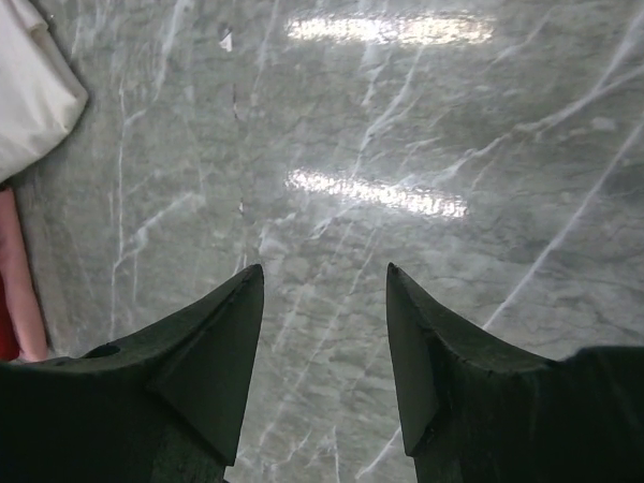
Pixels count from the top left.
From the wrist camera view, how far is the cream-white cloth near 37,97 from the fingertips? The cream-white cloth near 37,97 is 325mm away.
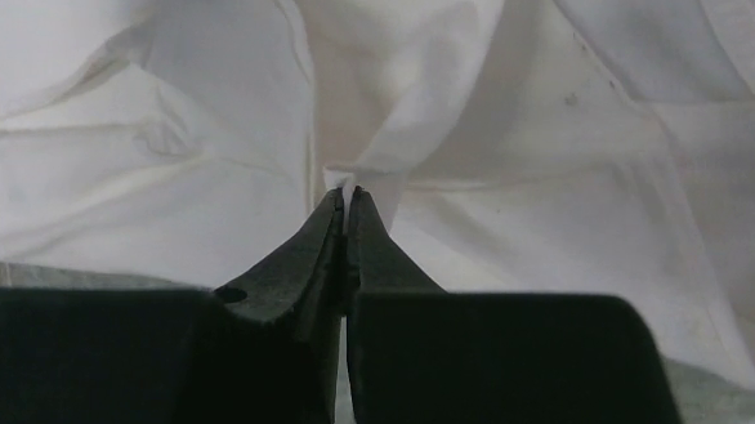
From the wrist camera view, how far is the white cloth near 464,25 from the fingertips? The white cloth near 464,25 is 72mm away.
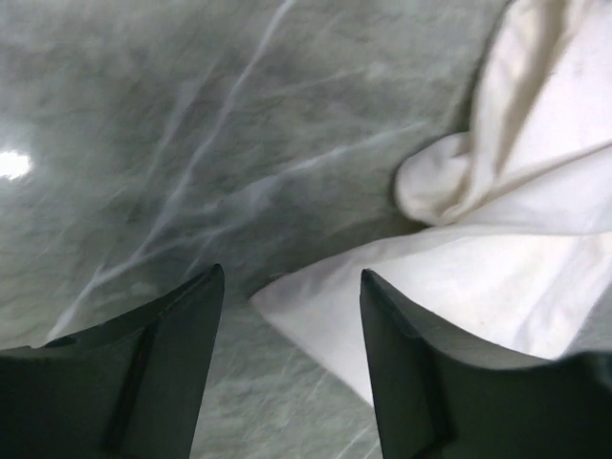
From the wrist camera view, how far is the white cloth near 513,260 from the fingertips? The white cloth near 513,260 is 138mm away.
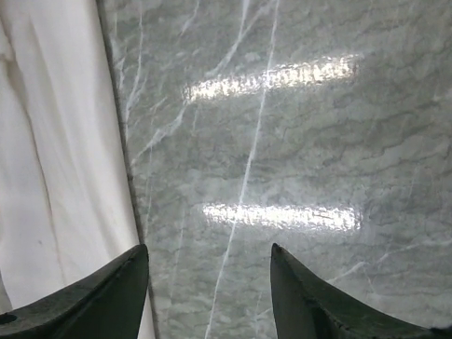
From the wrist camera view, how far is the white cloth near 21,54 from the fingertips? The white cloth near 21,54 is 286mm away.
